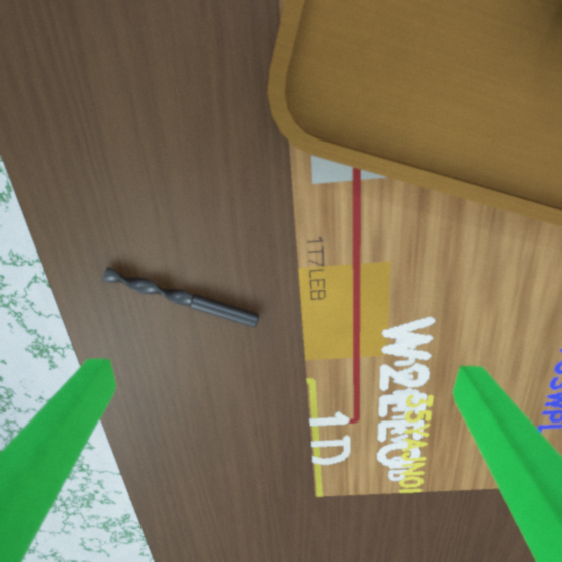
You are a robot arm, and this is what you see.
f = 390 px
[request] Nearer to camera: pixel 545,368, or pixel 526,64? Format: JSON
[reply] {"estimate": "pixel 526,64"}
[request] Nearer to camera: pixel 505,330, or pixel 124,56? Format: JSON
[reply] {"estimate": "pixel 124,56"}
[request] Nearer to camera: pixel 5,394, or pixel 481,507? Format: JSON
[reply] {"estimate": "pixel 481,507"}
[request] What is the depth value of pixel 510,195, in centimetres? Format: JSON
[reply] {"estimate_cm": 14.1}
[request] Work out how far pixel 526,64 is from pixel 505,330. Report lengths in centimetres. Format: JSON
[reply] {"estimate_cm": 10.9}
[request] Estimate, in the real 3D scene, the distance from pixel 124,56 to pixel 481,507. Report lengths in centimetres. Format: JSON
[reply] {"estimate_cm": 29.7}
